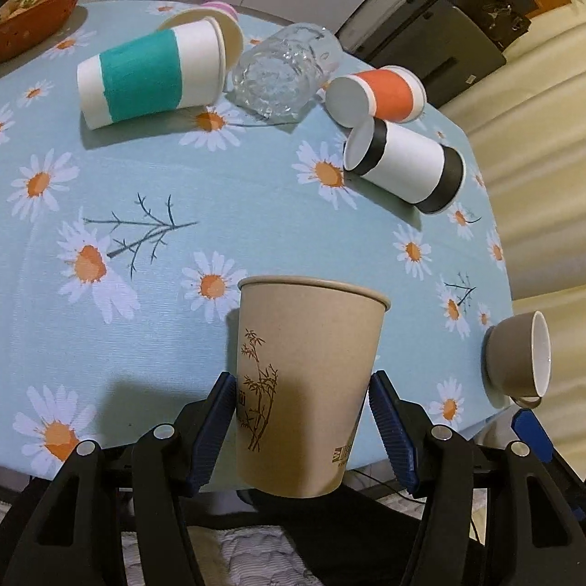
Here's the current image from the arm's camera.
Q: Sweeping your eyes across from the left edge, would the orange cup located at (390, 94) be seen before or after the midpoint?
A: After
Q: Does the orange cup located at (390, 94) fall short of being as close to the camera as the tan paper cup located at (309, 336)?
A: Yes
